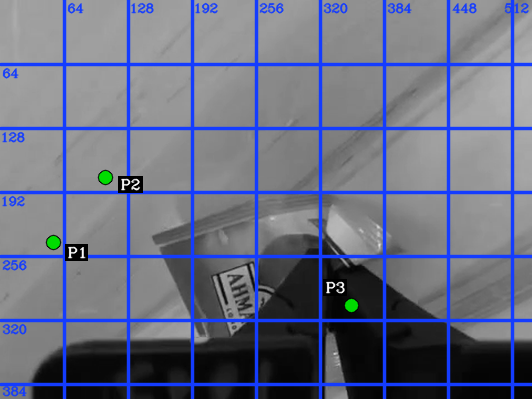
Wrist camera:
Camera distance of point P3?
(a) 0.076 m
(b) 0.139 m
(a)
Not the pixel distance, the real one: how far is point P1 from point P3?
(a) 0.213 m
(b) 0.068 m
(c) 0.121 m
(b)
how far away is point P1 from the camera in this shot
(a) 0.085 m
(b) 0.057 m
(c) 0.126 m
(a)
